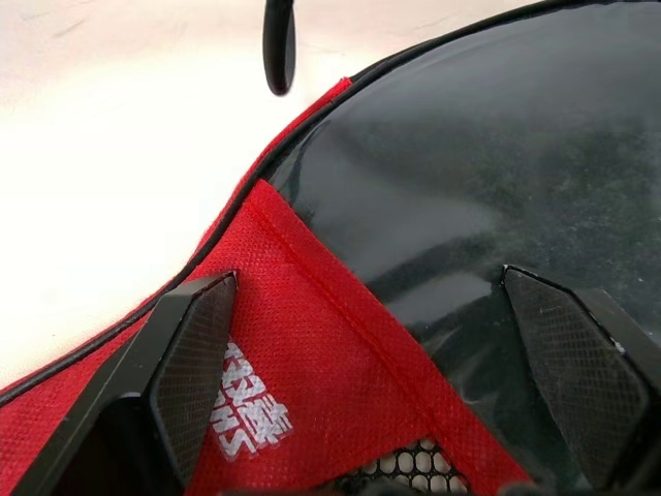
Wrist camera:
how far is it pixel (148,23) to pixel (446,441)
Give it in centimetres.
20.6 cm

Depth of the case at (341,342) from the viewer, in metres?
0.098 m

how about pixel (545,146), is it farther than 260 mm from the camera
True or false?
false

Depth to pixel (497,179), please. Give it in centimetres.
11.5 cm

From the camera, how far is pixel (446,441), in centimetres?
8.5 cm

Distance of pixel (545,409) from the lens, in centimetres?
8.7 cm

